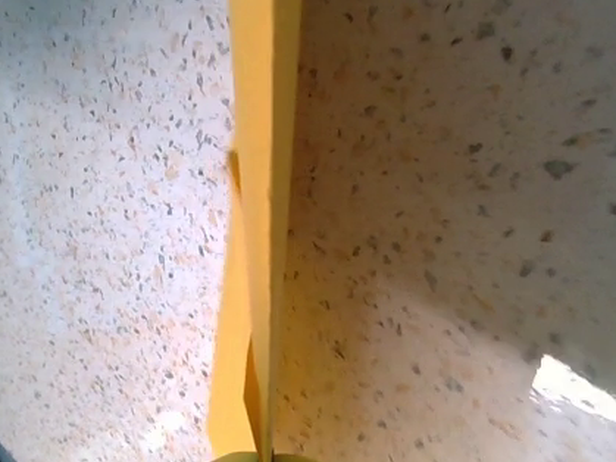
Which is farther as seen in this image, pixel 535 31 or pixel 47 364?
pixel 47 364

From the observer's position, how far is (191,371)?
18.2cm

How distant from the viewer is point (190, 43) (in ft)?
0.497

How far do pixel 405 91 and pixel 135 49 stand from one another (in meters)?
0.089

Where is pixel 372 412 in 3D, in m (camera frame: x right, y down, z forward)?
(0.015, 0.043, 0.137)

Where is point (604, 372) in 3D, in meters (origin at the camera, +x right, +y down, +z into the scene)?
(0.051, 0.025, 0.101)

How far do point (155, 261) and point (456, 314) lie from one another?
102 mm

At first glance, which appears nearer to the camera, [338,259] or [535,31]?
[535,31]

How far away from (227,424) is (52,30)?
0.145 metres

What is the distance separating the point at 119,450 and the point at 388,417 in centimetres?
14.4

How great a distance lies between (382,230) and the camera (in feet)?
0.409

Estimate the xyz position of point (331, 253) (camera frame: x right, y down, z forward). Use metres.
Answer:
(0.005, 0.005, 0.135)

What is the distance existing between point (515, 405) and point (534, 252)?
1.22 inches

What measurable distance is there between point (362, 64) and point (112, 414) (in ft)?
0.582

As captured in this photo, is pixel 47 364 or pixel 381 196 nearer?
pixel 381 196

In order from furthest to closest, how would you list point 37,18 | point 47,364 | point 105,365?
point 47,364, point 105,365, point 37,18

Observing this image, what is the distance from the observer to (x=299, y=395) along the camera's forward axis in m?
0.151

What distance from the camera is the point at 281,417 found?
0.517 ft

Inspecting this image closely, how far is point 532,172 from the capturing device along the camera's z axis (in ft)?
0.337

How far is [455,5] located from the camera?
0.106 meters

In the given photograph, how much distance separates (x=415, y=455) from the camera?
0.430ft

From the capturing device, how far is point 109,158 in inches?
7.37

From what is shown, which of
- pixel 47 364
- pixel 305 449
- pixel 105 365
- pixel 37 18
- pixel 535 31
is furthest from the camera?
pixel 47 364
